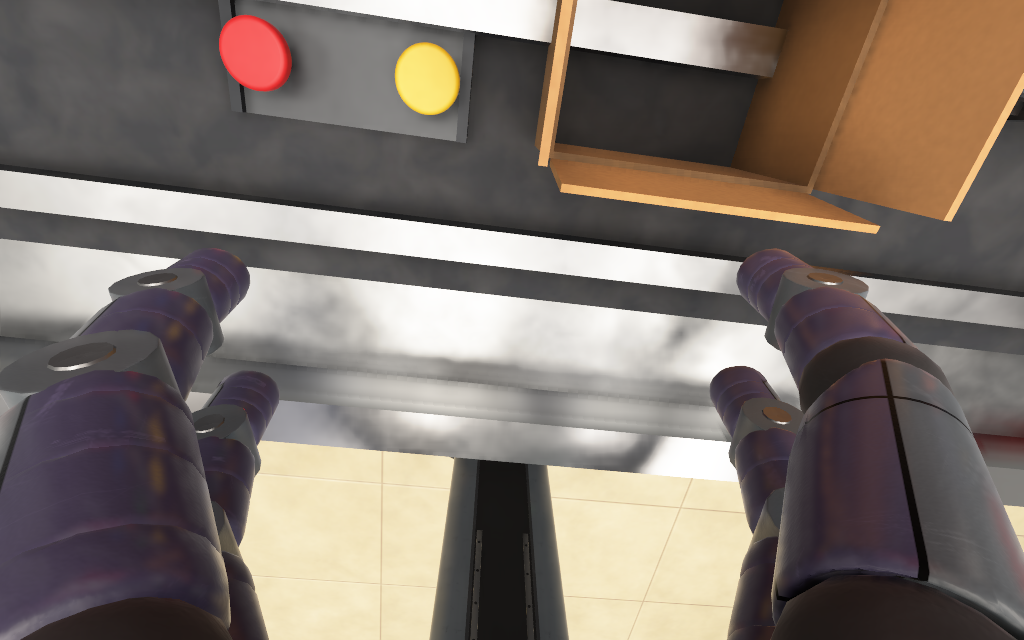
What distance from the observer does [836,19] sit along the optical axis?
271 millimetres

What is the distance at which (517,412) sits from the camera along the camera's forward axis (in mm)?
443

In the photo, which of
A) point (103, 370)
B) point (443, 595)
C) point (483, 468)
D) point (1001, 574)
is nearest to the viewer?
point (1001, 574)

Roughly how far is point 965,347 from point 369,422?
1.977 ft

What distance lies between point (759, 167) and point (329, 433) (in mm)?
435

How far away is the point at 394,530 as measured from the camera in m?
1.840

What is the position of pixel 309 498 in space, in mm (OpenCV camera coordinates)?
(-797, 702, 1756)

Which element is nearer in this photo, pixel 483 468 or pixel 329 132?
pixel 329 132

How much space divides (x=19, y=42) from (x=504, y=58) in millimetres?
357

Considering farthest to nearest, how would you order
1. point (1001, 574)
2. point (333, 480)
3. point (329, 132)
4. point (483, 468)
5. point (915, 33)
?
point (333, 480)
point (483, 468)
point (329, 132)
point (915, 33)
point (1001, 574)

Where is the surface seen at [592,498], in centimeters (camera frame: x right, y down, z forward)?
(32.2, 71.4, 178.4)

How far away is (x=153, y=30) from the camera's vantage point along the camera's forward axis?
32.7cm

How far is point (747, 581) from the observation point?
0.093m

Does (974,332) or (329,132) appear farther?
(974,332)

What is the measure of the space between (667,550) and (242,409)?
216.6 cm

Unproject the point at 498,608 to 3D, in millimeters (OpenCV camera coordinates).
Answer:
(-23, 496, 767)

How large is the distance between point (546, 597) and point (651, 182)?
792 millimetres

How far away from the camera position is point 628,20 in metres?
0.313

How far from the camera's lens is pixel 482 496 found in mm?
983

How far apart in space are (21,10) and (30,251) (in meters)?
0.204

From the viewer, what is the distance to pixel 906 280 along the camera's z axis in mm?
410

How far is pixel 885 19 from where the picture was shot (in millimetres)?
241

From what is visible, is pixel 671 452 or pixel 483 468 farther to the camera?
pixel 483 468
